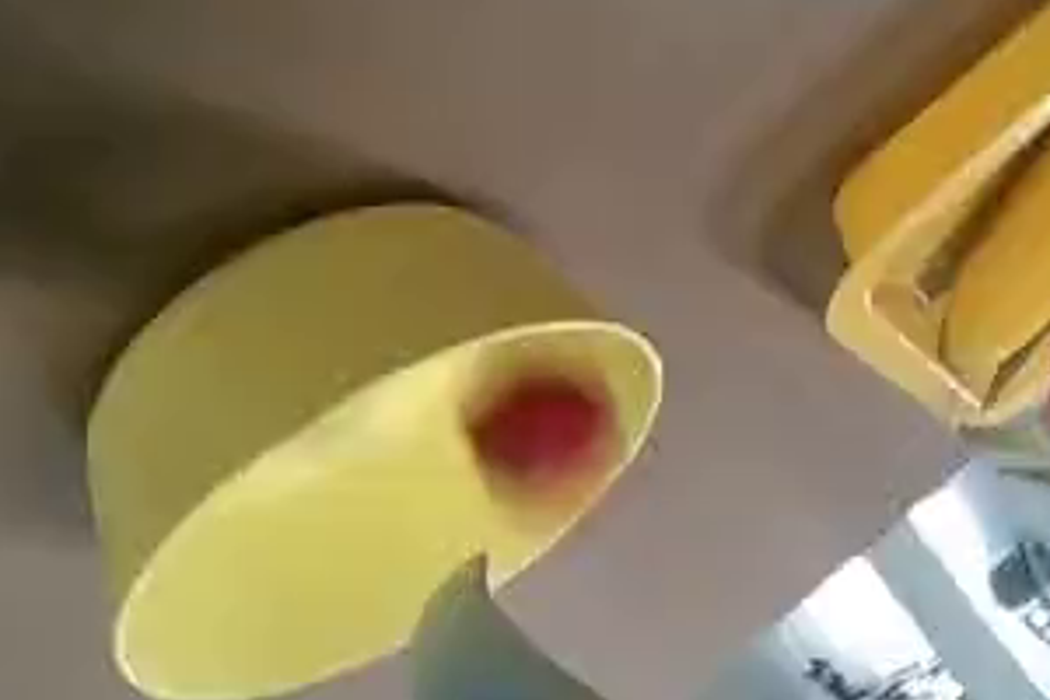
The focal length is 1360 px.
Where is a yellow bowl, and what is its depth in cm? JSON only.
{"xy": [316, 554], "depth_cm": 31.0}
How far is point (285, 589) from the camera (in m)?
0.30
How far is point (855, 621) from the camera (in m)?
2.92
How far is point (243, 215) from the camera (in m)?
0.24
